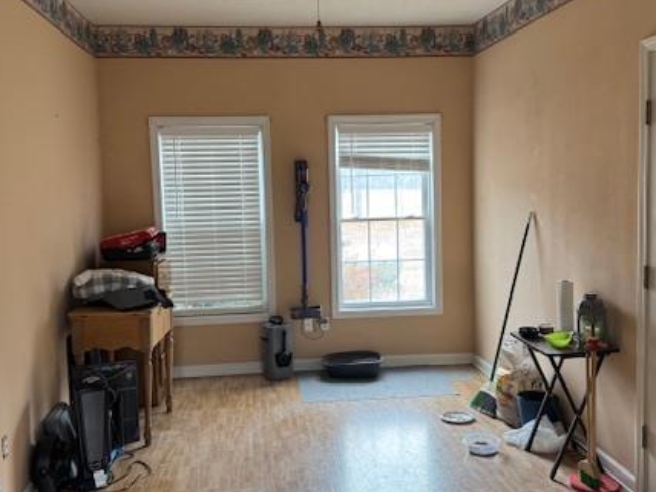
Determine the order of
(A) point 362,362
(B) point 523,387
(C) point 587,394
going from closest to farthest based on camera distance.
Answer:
1. (C) point 587,394
2. (B) point 523,387
3. (A) point 362,362

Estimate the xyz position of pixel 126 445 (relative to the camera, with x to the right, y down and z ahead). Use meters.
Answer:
(-1.14, 1.13, 3.81)

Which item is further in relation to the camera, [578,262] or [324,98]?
[324,98]

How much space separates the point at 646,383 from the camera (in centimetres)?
310

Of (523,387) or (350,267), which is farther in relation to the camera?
(350,267)

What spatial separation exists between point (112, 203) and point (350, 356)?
2156 mm

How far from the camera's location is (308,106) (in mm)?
5107

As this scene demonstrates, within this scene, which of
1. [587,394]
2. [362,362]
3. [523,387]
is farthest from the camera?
[362,362]

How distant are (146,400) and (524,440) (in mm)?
2163

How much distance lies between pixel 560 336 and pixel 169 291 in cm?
269

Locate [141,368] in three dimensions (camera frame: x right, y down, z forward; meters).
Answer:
(-1.23, 0.81, 4.42)

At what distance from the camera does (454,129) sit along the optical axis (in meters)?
5.26

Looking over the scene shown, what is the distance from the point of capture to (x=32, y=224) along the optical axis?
3.37 meters

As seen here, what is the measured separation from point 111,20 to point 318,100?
1589 mm

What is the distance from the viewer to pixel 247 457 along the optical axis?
12.2 feet

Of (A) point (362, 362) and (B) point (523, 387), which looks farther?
(A) point (362, 362)

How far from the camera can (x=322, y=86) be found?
201 inches

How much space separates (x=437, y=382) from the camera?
4.99 meters

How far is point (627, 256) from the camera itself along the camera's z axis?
126 inches

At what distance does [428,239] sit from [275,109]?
1590 mm

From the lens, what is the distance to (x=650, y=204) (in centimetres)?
299

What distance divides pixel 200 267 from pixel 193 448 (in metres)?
1.65

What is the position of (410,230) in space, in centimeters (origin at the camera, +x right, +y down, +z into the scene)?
(65, -12, 535)
